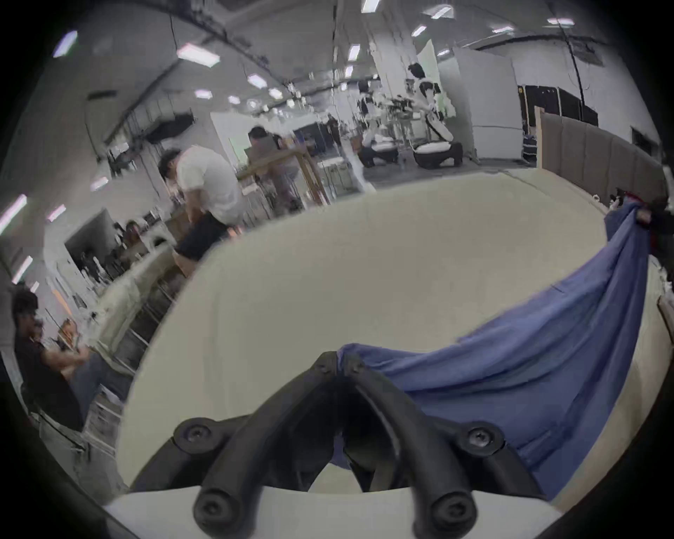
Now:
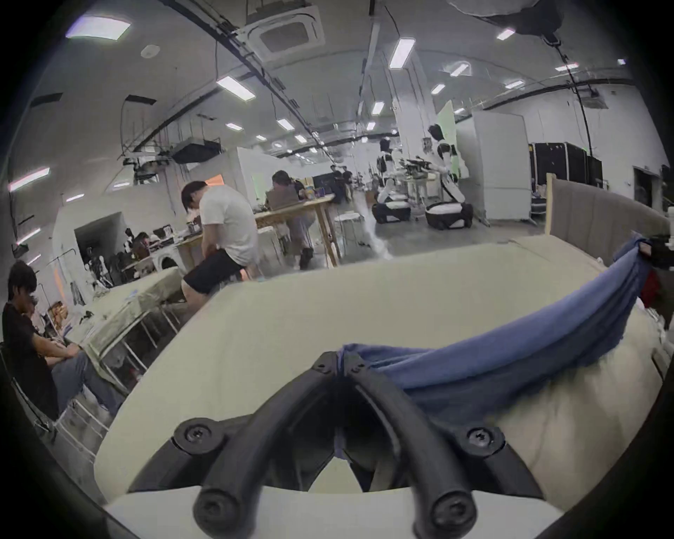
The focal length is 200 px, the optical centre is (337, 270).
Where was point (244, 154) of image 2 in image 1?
[219, 118]
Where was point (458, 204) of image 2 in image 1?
[446, 142]
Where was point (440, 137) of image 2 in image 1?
[422, 75]
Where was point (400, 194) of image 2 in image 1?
[386, 137]
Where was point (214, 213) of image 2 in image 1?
[193, 178]
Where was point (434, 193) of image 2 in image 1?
[422, 134]
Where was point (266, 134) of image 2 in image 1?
[238, 94]
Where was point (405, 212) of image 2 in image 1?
[392, 154]
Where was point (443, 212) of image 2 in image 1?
[431, 151]
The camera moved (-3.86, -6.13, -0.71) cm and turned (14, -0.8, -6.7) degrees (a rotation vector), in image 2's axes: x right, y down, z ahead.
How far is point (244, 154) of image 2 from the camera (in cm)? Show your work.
Match in image 1: (219, 118)
Lens distortion: too large to triangulate
Depth ≈ 572.0 cm
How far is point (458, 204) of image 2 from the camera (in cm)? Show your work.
Match in image 1: (446, 142)
Lens distortion: too large to triangulate
Depth ≈ 243.0 cm
